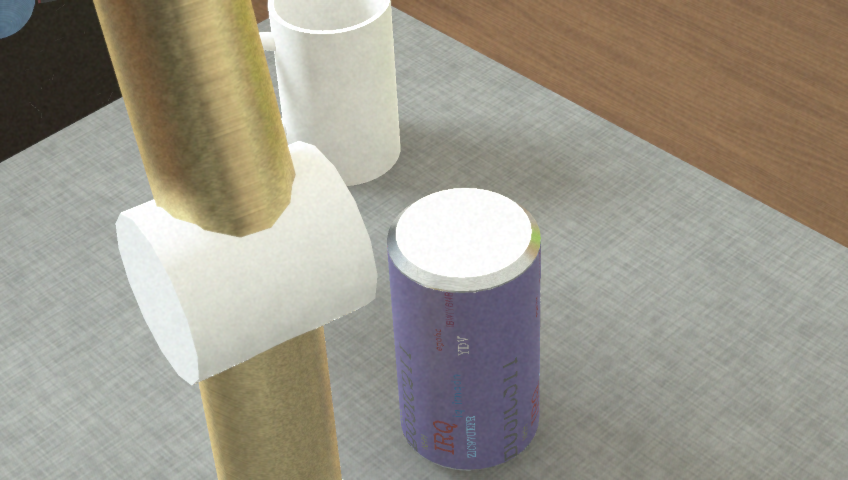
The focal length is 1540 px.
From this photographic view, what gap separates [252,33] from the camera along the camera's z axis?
1.627ft

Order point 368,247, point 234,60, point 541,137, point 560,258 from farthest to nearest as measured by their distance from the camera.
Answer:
point 541,137
point 560,258
point 368,247
point 234,60

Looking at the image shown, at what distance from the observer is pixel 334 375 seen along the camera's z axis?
0.77 m

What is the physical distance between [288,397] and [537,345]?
167mm

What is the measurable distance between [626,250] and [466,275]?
0.689 feet

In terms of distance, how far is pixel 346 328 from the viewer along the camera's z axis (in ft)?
2.59

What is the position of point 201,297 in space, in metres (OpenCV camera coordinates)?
(-0.072, 0.019, 0.501)

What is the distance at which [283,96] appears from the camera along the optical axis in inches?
33.69

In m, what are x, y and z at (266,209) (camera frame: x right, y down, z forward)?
(-0.052, -0.010, 0.509)

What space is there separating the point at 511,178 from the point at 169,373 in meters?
0.23

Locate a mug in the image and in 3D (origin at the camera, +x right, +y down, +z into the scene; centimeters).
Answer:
[338,81], at (-4.6, -8.5, 82.8)

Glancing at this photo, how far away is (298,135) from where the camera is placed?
86.3 cm

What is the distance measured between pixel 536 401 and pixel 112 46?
0.30 m

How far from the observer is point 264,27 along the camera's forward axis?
100.2 cm

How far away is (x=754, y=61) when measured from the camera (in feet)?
7.53

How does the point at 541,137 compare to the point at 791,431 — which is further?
the point at 541,137

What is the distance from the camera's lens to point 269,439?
565 millimetres

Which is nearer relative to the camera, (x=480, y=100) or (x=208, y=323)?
(x=208, y=323)
